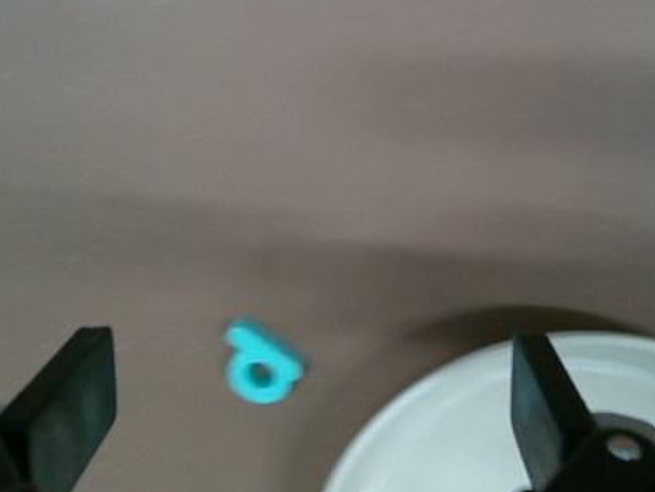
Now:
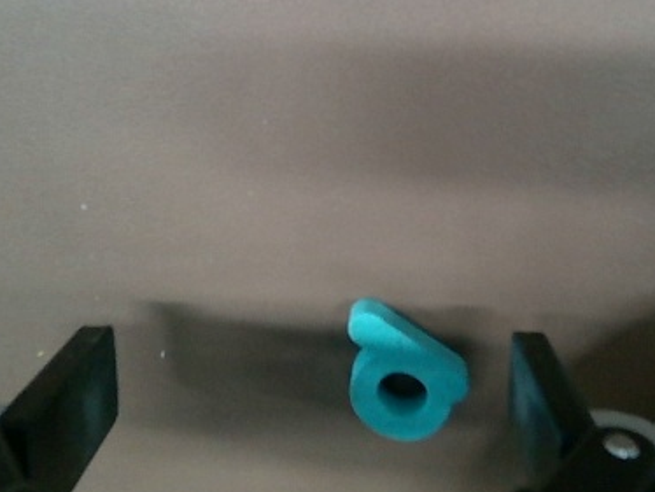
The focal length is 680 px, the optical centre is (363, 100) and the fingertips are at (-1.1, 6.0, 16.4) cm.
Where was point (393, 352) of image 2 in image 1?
[257, 351]
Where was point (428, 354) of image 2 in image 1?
[280, 352]
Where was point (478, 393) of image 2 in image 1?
[311, 375]
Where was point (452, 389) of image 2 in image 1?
[293, 373]
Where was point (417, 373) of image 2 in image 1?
[271, 363]
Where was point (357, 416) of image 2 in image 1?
[229, 387]
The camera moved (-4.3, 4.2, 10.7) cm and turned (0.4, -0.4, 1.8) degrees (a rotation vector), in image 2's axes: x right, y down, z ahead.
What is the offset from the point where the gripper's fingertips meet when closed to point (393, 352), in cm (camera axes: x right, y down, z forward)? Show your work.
Same point in image 1: (257, 351)
Lens distortion: small
Without the rotation = (257, 351) rotated by (-0.4, 0.4, -1.8) degrees = (270, 359)
Disparity in x = 270 - 393 = -123 px
Pixels from centre = 270 - 363 = -93 px
Depth = (focal length * move right - pixels from centre * move ahead) / disparity = (680 * (-4.3) - (-93) * 10.7) / (-123) = (-2924 - (-995.1)) / (-123) = -1928.9 / (-123) = 15.7 cm
Right of the camera = (x - centre x) * depth / focal length = (393 - 363) * 15.7 / 680 = 0.7 cm
Down from the camera = (y - centre y) * depth / focal length = (352 - 100) * 15.7 / 680 = 5.8 cm
From the fingertips = (right, down, depth) - fingertips = (0.7, 5.8, 15.7) - (-1.1, 6.0, 16.4) = (1.8, -0.2, -0.7) cm
Between the fingers? yes
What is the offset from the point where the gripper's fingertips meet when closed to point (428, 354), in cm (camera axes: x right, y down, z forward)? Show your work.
Same point in image 1: (280, 352)
Lens distortion: small
Without the rotation = (280, 352) rotated by (-0.4, 0.4, -1.8) degrees = (293, 360)
Disparity in x = 293 - 428 = -135 px
Pixels from centre = 293 - 363 = -70 px
Depth = (focal length * move right - pixels from centre * move ahead) / disparity = (680 * (-4.3) - (-70) * 10.7) / (-135) = (-2924 - (-749)) / (-135) = -2175 / (-135) = 16.1 cm
Right of the camera = (x - centre x) * depth / focal length = (428 - 363) * 16.1 / 680 = 1.5 cm
Down from the camera = (y - centre y) * depth / focal length = (354 - 100) * 16.1 / 680 = 6.0 cm
From the fingertips = (right, down, depth) - fingertips = (1.5, 6.0, 16.1) - (-1.1, 6.0, 16.4) = (2.6, 0.0, -0.3) cm
Between the fingers? maybe
